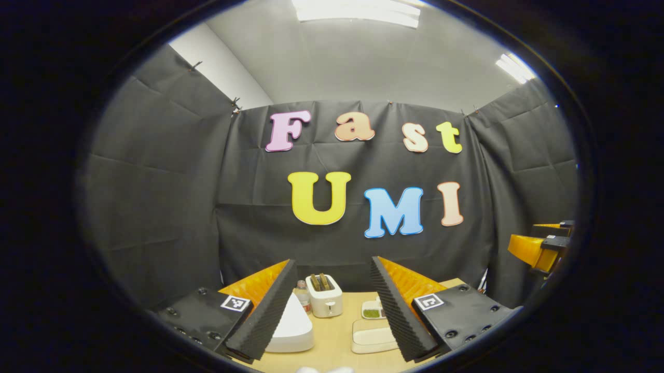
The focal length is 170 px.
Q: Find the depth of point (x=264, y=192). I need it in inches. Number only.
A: 38
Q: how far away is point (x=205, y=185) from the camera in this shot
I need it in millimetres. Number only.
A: 830
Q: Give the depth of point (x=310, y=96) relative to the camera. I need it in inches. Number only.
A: 96
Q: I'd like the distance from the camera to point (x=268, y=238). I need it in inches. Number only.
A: 35
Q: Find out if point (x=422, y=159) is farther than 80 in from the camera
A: No
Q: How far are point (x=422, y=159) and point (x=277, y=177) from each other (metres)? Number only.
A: 0.90
